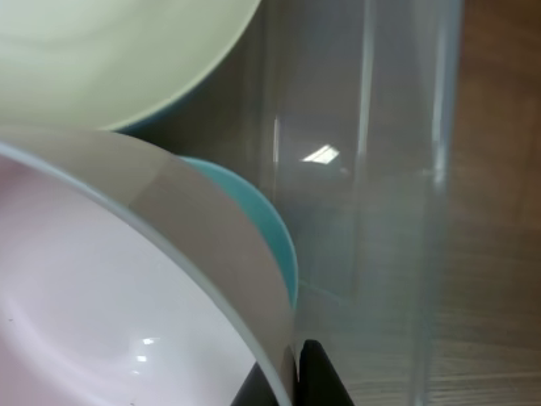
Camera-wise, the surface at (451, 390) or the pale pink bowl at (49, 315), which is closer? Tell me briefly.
That's the pale pink bowl at (49, 315).
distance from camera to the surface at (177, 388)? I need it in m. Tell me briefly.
0.13 m from the camera.
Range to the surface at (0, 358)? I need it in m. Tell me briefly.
About 0.13 m.
